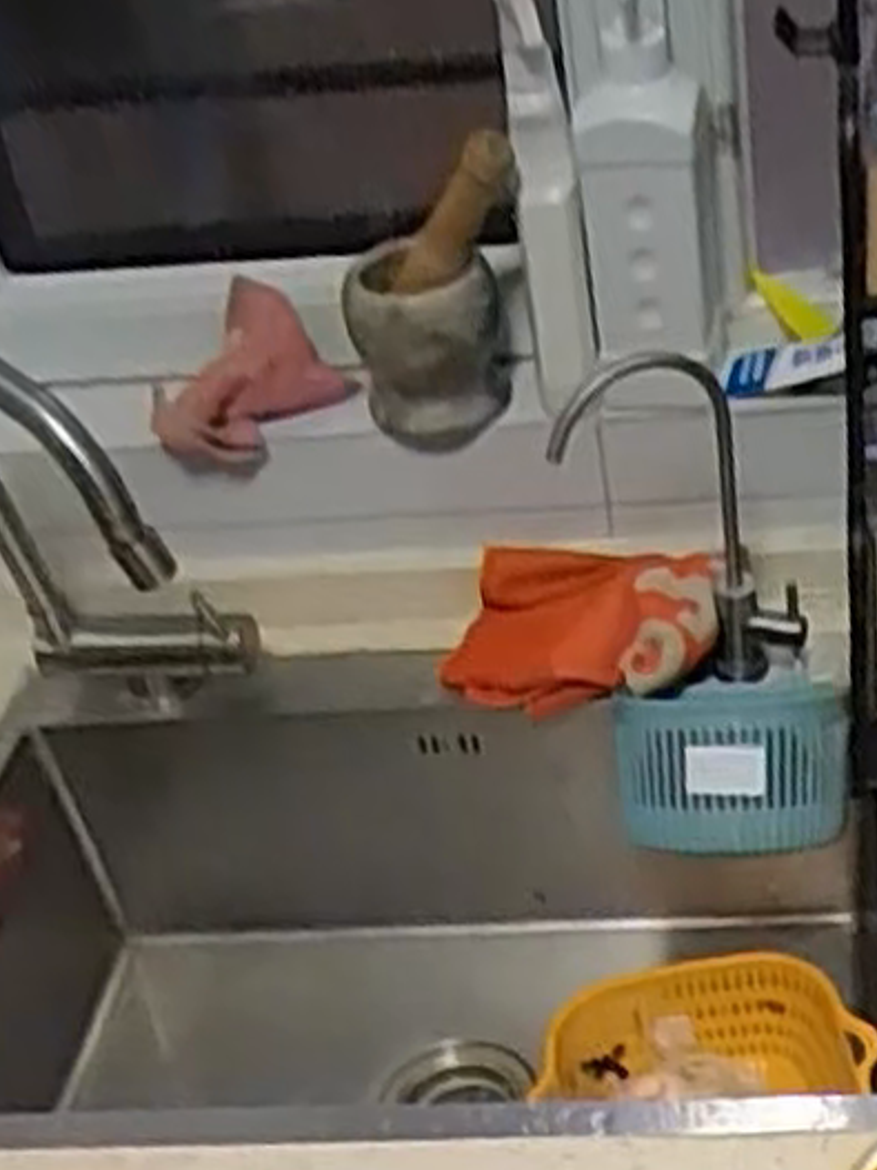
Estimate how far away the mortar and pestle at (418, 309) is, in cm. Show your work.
Opposite edges: (472, 133), (464, 445)
True size ~ 20.9 cm
Size in pixels = sqrt((472 - 464)**2 + (445 - 133)**2) = 312 px
Focal length ~ 1660 px
Distance from the camera = focal length * true size / size in pixels = 1660 * 20.9 / 312 = 111.2 cm
